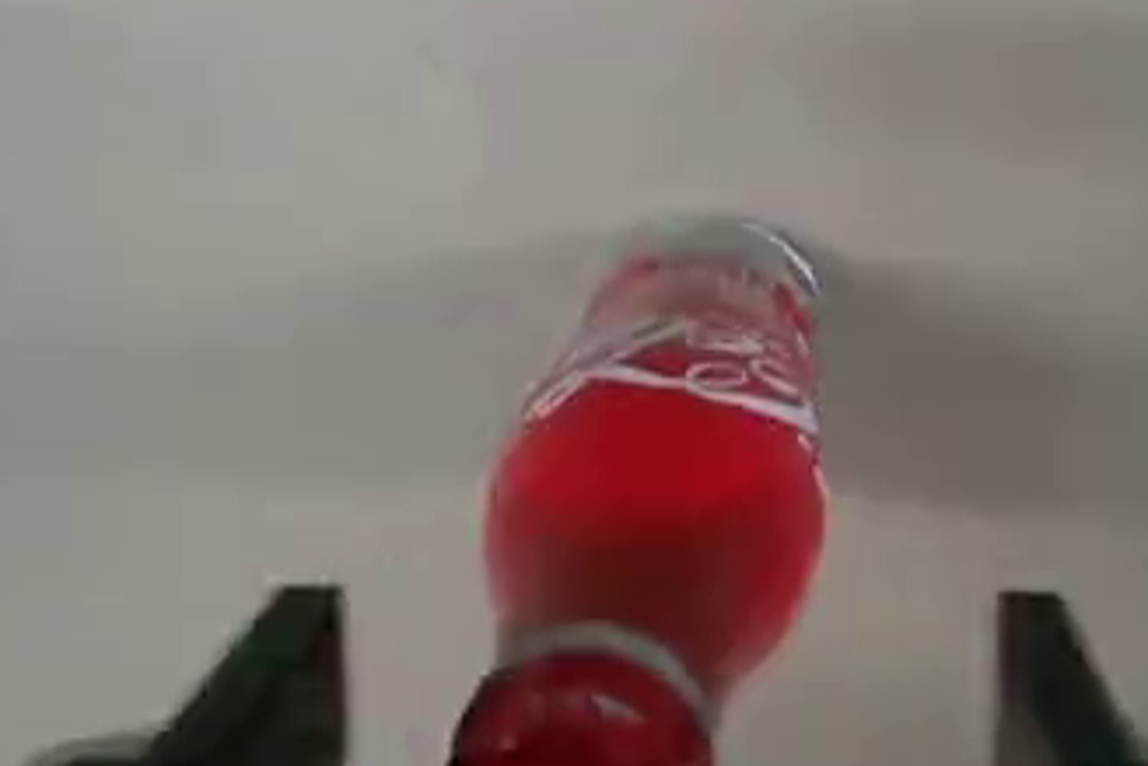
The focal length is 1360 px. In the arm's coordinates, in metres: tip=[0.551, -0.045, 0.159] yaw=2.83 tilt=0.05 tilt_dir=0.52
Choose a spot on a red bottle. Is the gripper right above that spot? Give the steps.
Red bottle: pixel (659, 501)
Spot straight below the gripper: (676, 630)
Offset right in the image ≈ -0.005 m
Offset up in the image ≈ 0.006 m
Image right, in the arm's axes = (cos(yaw), sin(yaw)) = (cos(2.83), sin(2.83)) = (-0.952, 0.307)
Image up, in the arm's axes = (-sin(yaw), cos(yaw)) = (-0.307, -0.952)
Move = offset right * image right + offset up * image up = -0.005 * (-0.952, 0.307) + 0.006 * (-0.307, -0.952) = (0.003, -0.007) m
Target = tip + move = (0.551, -0.045) + (0.003, -0.007) = (0.554, -0.052) m
Distance to move = sqrt(0.003^2 + (-0.007)^2) = 0.008 m
Lined up (within 0.02 m)? 0.008 < 0.02, so yes
